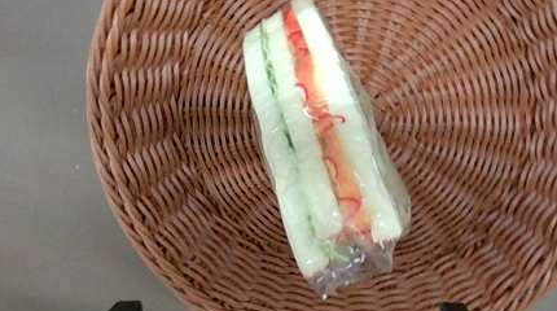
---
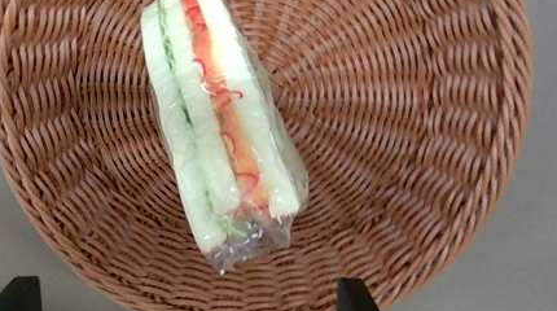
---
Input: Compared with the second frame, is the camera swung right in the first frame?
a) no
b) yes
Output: a
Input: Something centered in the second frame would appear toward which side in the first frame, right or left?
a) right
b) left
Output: a
